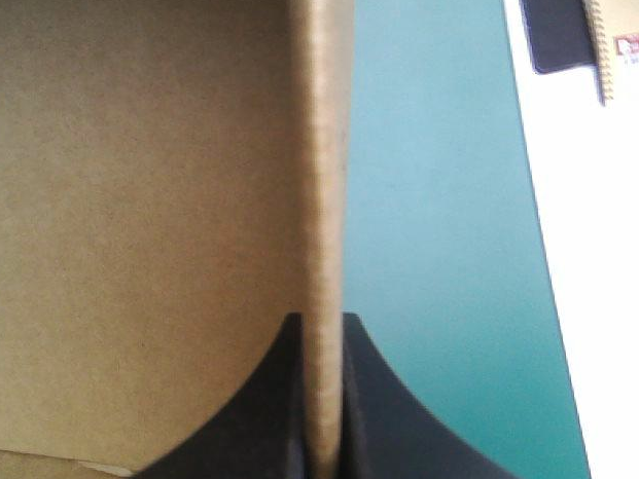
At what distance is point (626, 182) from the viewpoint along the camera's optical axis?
0.51 metres

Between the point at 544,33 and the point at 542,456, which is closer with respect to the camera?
the point at 542,456

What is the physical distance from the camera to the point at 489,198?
29.8 cm

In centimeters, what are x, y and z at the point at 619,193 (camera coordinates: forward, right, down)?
(50.6, 29.6, -4.5)

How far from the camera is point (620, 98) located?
509mm

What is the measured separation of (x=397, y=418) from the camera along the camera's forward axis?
0.256 ft

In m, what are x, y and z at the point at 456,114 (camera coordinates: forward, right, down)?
(0.294, 0.079, -0.073)

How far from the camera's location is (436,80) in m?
0.29

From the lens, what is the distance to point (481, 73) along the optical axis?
0.970 ft

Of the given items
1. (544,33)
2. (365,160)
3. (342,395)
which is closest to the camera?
(342,395)

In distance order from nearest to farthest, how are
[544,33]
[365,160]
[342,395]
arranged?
1. [342,395]
2. [365,160]
3. [544,33]

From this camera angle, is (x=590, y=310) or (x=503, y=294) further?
(x=590, y=310)

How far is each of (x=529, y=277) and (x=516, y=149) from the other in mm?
76

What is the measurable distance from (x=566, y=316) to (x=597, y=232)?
87 mm

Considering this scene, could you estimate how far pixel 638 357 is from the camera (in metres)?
0.51

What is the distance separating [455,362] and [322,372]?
0.765ft

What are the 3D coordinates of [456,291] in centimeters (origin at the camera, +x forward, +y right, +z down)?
(29.5, 7.9, 3.0)

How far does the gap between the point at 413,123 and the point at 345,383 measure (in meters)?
0.23

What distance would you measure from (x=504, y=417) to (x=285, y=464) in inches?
10.70

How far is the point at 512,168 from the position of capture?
0.30 m

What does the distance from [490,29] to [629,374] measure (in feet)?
1.26

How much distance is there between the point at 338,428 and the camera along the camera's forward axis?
7.9 cm

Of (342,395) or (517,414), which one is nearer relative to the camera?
(342,395)
